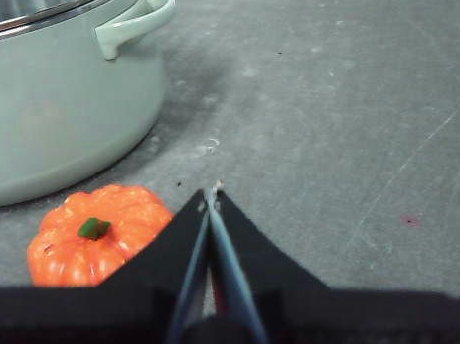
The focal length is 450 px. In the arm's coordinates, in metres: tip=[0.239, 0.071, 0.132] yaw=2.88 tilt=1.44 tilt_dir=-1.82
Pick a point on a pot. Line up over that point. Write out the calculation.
Pot: pixel (24, 117)
Spot straight below the gripper: below the picture
Offset right in the picture ~ -0.122 m
Offset up in the picture ~ 0.144 m
Picture right, in the arm's axes = (cos(yaw), sin(yaw)) = (cos(2.88), sin(2.88)) = (-0.966, 0.259)
Picture up, in the arm's axes = (-sin(yaw), cos(yaw)) = (-0.259, -0.966)
Move = offset right * picture right + offset up * picture up = -0.122 * (-0.966, 0.259) + 0.144 * (-0.259, -0.966) = (0.081, -0.171) m
Target = tip + move = (0.239, 0.071) + (0.081, -0.171) = (0.320, -0.100) m
Length of the move = sqrt(0.081**2 + (-0.171)**2) = 0.189 m
Already lined up (within 0.02 m)? 0.189 >= 0.02, so no
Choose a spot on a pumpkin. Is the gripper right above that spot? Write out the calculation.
Pumpkin: pixel (94, 233)
Spot straight below the gripper: below the picture
Offset right in the picture ~ -0.064 m
Offset up in the picture ~ 0.066 m
Picture right, in the arm's axes = (cos(yaw), sin(yaw)) = (cos(2.88), sin(2.88)) = (-0.966, 0.259)
Picture up, in the arm's axes = (-sin(yaw), cos(yaw)) = (-0.259, -0.966)
Move = offset right * picture right + offset up * picture up = -0.064 * (-0.966, 0.259) + 0.066 * (-0.259, -0.966) = (0.045, -0.080) m
Target = tip + move = (0.239, 0.071) + (0.045, -0.080) = (0.284, -0.009) m
Length of the move = sqrt(0.045**2 + (-0.080)**2) = 0.092 m
Lined up (within 0.02 m)? 0.092 >= 0.02, so no
